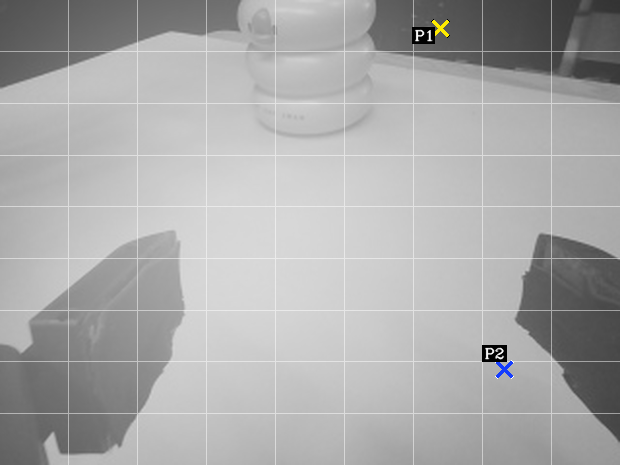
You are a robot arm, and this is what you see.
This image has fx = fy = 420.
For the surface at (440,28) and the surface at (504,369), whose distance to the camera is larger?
the surface at (440,28)
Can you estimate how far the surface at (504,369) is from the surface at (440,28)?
1871 mm
